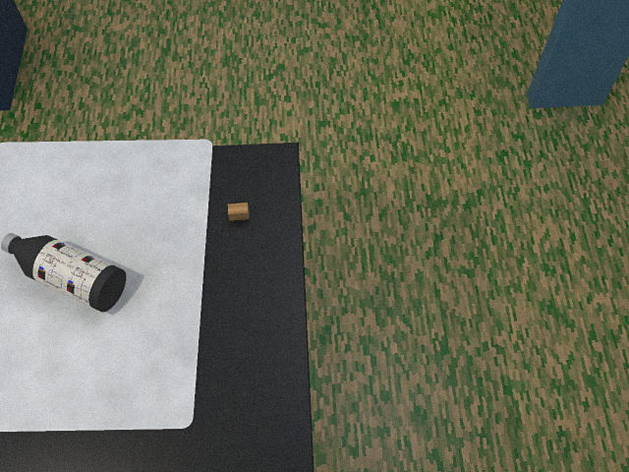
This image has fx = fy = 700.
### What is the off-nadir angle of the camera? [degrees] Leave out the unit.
30

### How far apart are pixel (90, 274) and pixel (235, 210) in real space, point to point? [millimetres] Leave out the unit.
243

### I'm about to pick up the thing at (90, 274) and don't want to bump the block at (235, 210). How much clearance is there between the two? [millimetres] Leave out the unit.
182

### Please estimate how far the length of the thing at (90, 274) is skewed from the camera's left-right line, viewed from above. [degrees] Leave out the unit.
26

